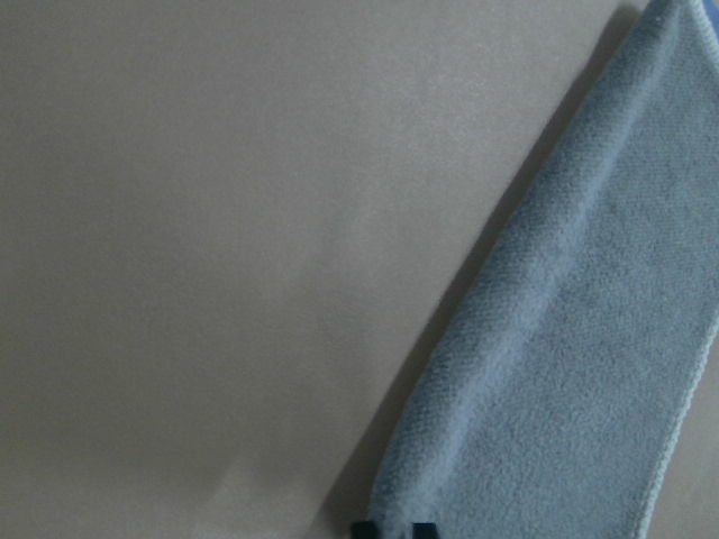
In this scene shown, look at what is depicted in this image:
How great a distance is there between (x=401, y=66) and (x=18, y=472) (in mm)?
160

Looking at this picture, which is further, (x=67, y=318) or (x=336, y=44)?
(x=336, y=44)

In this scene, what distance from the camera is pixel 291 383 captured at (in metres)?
0.158

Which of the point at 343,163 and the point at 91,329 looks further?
the point at 343,163

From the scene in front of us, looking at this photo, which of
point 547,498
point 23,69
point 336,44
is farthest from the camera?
point 547,498

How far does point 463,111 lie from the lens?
0.182 meters

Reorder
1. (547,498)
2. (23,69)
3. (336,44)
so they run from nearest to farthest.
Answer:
(23,69), (336,44), (547,498)

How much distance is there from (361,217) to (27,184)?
9.1cm

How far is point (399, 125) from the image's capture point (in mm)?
172

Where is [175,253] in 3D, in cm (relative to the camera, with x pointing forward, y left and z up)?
(14.4, 5.1, 0.5)

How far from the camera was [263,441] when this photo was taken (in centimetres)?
15.5

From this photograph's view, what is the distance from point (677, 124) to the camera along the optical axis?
8.44 inches

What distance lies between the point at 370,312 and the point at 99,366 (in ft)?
0.259

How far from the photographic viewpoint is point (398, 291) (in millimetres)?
172

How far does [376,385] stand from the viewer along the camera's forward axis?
0.553 feet

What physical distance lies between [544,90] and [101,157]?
156 mm

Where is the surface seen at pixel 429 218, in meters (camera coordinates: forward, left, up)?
(0.177, -0.024, 0.018)

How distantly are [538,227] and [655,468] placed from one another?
4.72 inches

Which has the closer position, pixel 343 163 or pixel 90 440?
pixel 90 440

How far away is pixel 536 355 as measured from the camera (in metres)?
0.183

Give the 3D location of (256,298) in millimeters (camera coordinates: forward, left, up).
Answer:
(153, 30, -8)

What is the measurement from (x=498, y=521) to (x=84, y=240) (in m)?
0.154

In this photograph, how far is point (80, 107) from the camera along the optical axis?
5.25 inches
